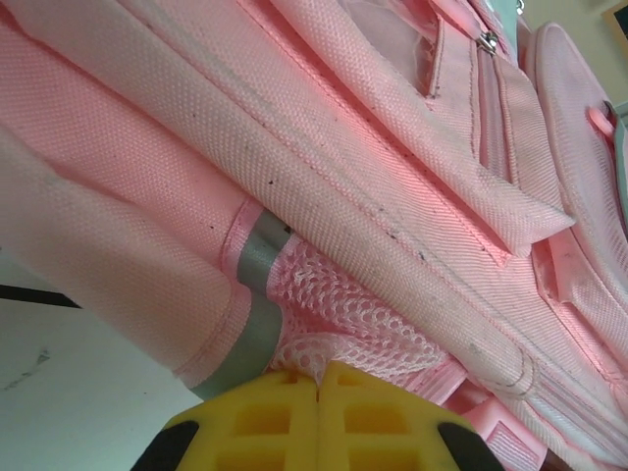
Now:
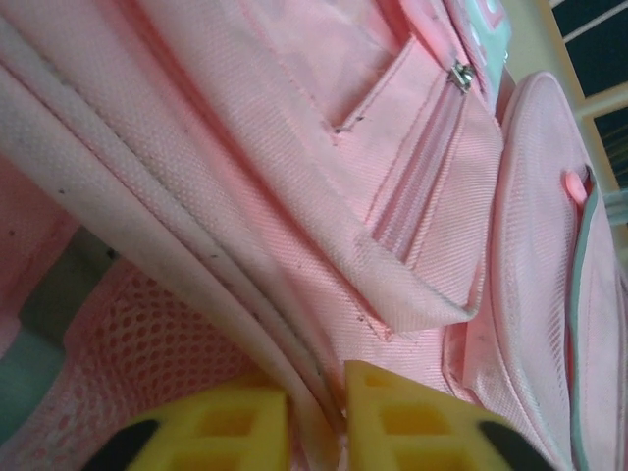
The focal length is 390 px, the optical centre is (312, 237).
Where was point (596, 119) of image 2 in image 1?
[619, 12]
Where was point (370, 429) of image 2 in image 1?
on the gripper
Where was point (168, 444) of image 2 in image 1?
on the gripper
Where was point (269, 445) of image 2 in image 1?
on the gripper
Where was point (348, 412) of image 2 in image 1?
on the gripper
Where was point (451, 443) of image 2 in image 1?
on the gripper
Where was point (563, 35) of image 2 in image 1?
out of view
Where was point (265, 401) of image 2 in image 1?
on the gripper
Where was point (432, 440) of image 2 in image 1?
on the gripper
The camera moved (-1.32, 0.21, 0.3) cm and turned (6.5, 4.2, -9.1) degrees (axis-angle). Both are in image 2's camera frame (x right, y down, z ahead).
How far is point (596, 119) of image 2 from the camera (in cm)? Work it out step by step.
Match in image 1: (619, 12)
Lens distortion: small
Corrected for the turn = (619, 12) rotated by (-6.5, -4.2, 9.1) degrees = (587, 120)
Shift in x = 587 - 596 = -9 px, too small to triangulate
Estimated depth ≈ 54.9 cm
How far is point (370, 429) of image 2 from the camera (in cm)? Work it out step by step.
Match in image 1: it moves with the camera, so can't triangulate
Estimated depth ≈ 6.2 cm
